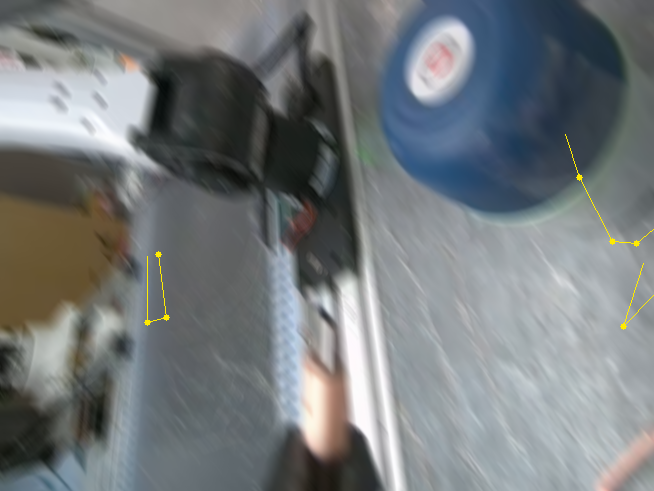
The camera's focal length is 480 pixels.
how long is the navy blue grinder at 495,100 0.128 meters
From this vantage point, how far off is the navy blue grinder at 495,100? 0.161 meters
